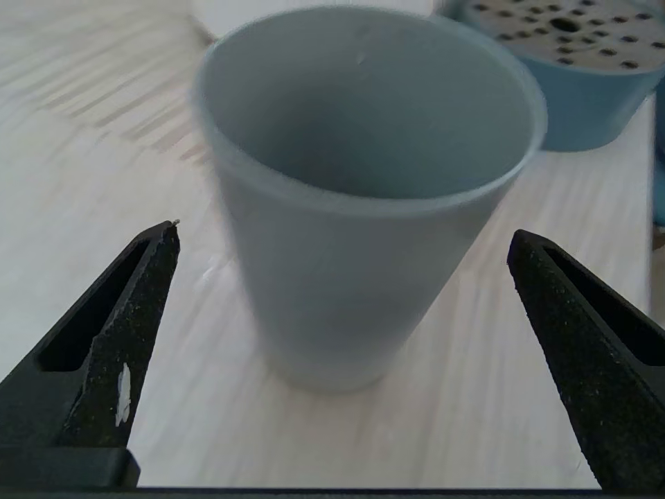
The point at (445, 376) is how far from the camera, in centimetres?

17.4 cm.

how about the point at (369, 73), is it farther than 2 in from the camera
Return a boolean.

True

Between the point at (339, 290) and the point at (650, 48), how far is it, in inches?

10.5 in.

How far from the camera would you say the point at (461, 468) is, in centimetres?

15.1 cm.

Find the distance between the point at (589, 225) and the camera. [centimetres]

24.1 cm.

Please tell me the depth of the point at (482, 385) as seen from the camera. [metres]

0.173 m.

